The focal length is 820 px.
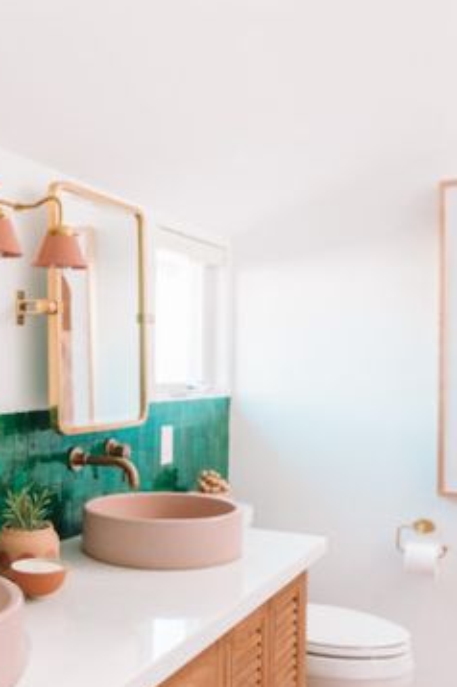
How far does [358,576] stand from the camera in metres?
3.01

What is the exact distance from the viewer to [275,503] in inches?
124

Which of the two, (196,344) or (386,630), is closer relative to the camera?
(386,630)

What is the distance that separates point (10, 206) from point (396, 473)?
1.72 meters

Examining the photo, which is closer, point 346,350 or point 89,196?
point 89,196

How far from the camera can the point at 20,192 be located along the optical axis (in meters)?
2.05

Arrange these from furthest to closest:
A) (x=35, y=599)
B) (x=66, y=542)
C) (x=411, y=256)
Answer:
(x=411, y=256), (x=66, y=542), (x=35, y=599)

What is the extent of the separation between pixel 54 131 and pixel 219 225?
1.14m

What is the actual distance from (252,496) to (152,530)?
1368 mm

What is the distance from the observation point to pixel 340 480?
3056 millimetres

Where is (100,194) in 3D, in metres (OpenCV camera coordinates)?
(-0.36, -0.41, 2.30)

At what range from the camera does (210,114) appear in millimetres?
2275

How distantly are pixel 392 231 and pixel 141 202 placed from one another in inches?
37.2

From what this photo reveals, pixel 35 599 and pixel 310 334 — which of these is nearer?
pixel 35 599

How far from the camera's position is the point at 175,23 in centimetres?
182

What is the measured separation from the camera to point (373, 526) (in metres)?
3.00

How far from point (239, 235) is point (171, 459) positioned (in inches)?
37.8

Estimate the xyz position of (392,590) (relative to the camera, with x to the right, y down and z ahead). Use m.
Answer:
(0.58, 0.88, 2.97)

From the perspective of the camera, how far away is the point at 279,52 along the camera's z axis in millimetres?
2075

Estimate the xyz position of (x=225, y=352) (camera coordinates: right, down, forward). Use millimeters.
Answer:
(-19, 39, 3195)

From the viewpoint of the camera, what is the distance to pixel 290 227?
10.4 ft

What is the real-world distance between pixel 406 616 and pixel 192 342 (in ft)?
4.07

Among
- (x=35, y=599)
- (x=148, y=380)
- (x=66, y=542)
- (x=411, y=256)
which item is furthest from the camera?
(x=411, y=256)
